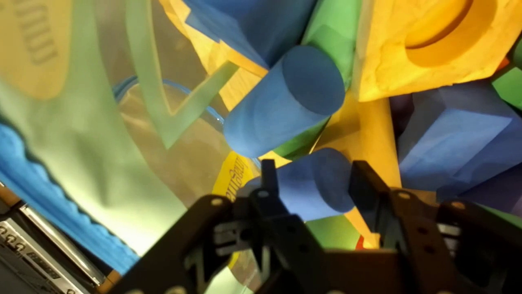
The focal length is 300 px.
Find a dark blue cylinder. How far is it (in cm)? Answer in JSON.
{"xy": [304, 189], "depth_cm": 16.4}
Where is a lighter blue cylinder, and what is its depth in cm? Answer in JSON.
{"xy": [273, 110], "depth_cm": 15.5}
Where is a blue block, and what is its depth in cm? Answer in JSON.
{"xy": [452, 143], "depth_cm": 17.8}
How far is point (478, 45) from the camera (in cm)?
14.6
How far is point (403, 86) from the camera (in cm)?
15.8
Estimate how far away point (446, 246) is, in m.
0.088
